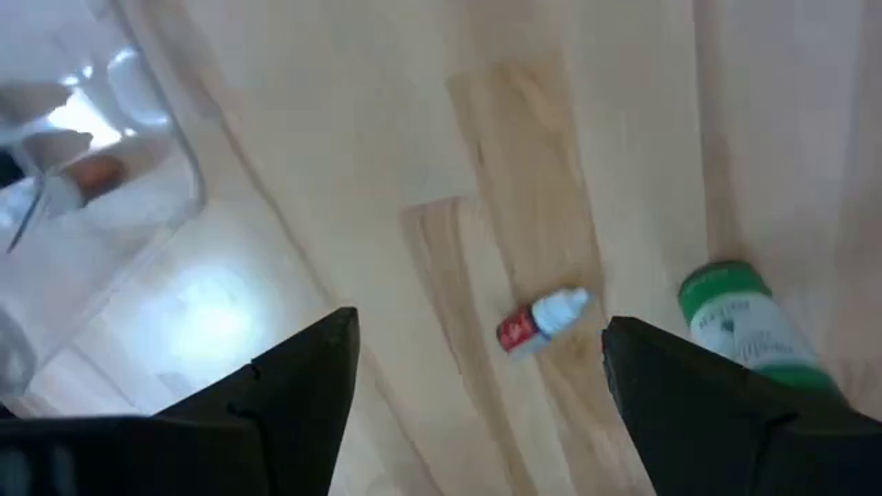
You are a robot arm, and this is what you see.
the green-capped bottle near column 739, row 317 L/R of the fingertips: Right
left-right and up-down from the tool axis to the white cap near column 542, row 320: Right: 1.3 in and down: 1.7 in
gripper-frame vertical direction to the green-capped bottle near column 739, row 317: Down
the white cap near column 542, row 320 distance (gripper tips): 4.0 in
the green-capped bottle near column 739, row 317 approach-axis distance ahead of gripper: 1.9 in
